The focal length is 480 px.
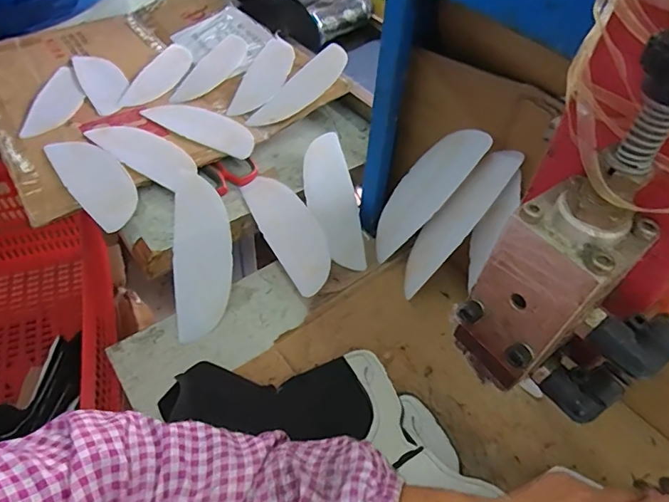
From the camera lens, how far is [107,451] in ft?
0.85

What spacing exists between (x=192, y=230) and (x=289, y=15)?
0.54 metres

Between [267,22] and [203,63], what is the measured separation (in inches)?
7.53

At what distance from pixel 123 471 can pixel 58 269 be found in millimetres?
832

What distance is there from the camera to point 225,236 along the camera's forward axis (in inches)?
23.26

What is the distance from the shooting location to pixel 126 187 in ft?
1.97

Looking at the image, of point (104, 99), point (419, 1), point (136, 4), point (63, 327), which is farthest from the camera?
point (136, 4)

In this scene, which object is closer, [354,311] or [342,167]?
[354,311]

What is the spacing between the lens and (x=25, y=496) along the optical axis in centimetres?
22.6

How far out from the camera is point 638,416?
514mm

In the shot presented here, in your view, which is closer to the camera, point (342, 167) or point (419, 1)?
point (419, 1)

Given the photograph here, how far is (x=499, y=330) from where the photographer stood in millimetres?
186

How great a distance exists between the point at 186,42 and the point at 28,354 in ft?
2.13

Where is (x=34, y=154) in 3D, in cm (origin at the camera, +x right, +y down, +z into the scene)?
(-40.0, -12.9, 63.5)

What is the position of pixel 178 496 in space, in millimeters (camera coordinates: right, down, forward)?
(-87, 137, 265)

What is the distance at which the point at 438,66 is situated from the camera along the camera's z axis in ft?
1.66

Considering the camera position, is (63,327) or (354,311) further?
(63,327)

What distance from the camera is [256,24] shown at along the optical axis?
2.927 ft

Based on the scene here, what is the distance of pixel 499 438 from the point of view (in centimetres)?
48.7

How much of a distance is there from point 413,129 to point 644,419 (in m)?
0.40

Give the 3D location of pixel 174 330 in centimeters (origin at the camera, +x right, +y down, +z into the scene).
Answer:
(-18.5, 9.2, 55.2)

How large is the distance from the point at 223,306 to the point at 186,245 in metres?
0.09

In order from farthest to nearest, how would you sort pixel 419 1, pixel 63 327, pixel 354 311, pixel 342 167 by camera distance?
pixel 63 327, pixel 342 167, pixel 354 311, pixel 419 1
